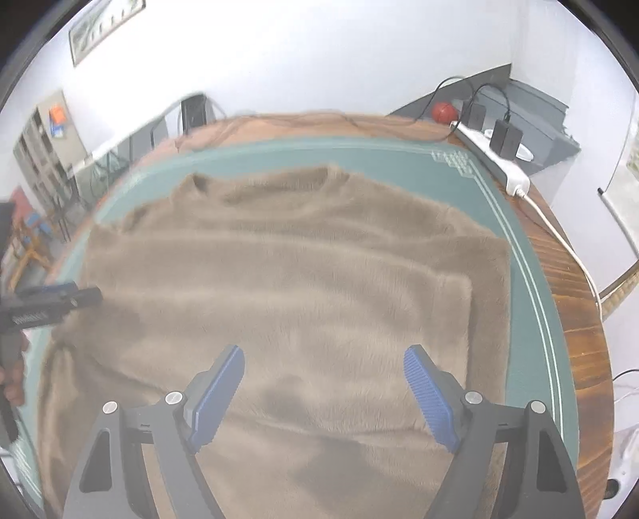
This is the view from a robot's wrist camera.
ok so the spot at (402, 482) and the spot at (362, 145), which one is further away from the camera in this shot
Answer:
spot at (362, 145)
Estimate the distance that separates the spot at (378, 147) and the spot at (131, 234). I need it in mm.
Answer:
390
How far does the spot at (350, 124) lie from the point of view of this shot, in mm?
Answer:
436
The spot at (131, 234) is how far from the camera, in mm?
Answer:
230
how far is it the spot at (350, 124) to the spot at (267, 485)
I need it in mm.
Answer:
565
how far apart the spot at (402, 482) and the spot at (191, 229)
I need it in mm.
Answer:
278
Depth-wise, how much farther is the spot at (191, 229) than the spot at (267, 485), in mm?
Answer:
111
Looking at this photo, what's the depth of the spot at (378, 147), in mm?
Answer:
360
